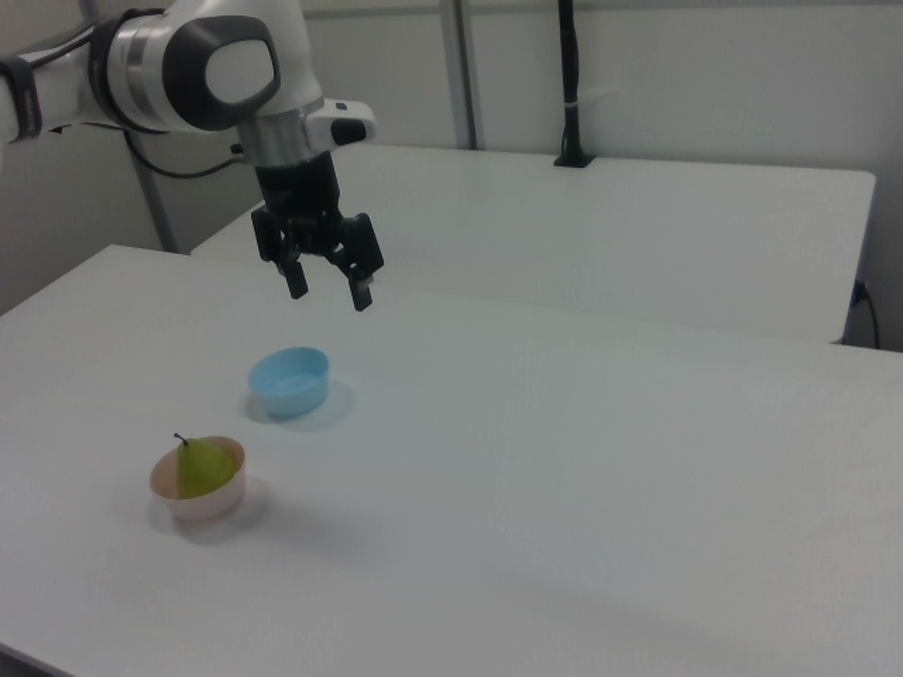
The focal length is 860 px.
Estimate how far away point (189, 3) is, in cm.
69.8
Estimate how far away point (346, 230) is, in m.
0.829
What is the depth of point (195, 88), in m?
0.680
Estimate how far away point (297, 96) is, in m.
0.775
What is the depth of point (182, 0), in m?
0.705
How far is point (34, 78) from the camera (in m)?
0.688
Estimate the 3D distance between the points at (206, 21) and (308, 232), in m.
0.228
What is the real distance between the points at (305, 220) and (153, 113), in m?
0.195
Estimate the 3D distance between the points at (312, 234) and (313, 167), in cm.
7.1
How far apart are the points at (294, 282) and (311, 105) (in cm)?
21.4
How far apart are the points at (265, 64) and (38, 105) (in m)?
0.185
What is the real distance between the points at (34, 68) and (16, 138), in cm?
5.9
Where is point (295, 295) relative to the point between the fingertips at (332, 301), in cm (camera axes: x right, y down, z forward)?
-4.2, -0.7, 1.5
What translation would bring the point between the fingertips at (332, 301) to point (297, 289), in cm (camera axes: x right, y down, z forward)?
-4.1, -1.3, 1.5
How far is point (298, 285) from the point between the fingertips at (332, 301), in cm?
4.6
